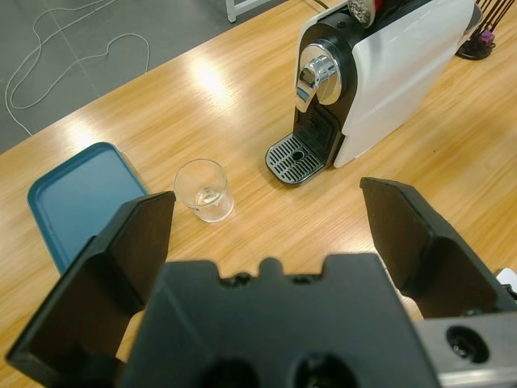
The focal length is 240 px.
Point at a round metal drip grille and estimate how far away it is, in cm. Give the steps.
Location: (289, 159)
Edges: (275, 145), (308, 177)
Size in the image = √((308 - 275)² + (177 - 145)²) = 46 px
Actual size ≈ 7.9 cm
Distance = focal length × actual size / size in the image = 240 × 7.9 / 46 = 41.2 cm
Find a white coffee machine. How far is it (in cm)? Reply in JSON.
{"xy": [365, 77], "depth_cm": 23.8}
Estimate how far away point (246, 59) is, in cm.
51.3
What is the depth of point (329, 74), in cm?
24.7
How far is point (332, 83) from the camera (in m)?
0.25
